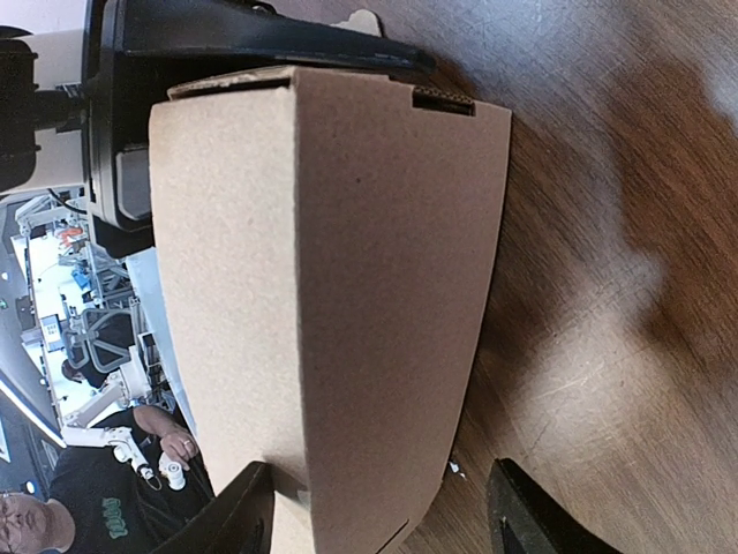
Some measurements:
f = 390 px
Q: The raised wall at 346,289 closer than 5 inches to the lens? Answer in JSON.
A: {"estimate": true}
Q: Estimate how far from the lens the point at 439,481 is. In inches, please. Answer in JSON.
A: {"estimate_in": 8}
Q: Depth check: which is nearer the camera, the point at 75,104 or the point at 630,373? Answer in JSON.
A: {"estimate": "point at 75,104"}
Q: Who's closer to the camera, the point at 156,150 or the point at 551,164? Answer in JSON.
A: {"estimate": "point at 156,150"}
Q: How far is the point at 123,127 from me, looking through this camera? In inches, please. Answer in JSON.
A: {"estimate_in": 4}
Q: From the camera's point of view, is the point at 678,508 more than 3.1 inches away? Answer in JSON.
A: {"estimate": true}
